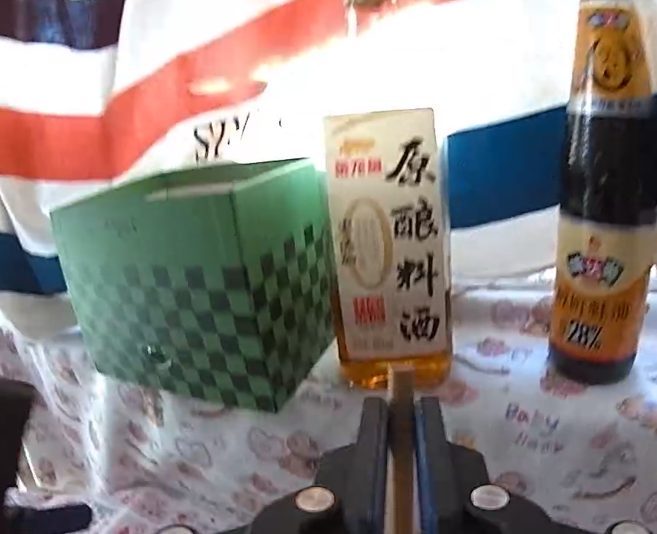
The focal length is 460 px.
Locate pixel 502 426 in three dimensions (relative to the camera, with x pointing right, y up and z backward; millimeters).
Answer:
(93, -87, -224)

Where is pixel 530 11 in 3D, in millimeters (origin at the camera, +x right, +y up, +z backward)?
(108, 147, -211)

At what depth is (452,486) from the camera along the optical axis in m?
0.079

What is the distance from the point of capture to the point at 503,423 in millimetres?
223

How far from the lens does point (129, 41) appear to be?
11.06 inches

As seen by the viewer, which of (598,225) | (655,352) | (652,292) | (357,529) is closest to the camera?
(357,529)

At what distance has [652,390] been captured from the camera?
210 mm

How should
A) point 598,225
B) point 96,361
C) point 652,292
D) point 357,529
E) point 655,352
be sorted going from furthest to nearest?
point 96,361
point 652,292
point 655,352
point 598,225
point 357,529

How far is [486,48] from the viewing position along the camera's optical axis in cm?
22.8

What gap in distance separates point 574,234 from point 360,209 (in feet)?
0.379

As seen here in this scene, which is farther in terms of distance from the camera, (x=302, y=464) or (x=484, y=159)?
(x=302, y=464)

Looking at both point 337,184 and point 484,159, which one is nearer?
point 337,184

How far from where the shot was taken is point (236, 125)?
351 mm

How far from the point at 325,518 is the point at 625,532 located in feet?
0.175

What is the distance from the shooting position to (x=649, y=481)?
196 mm

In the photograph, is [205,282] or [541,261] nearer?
[205,282]

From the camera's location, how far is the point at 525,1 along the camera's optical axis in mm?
209

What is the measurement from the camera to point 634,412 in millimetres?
198

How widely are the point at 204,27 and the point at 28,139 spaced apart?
0.208 m

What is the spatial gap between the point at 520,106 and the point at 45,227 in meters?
0.398

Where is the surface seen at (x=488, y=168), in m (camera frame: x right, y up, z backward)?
(0.095, 0.060, -0.258)

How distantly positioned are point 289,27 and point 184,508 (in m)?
0.405

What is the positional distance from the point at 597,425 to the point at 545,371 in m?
0.056
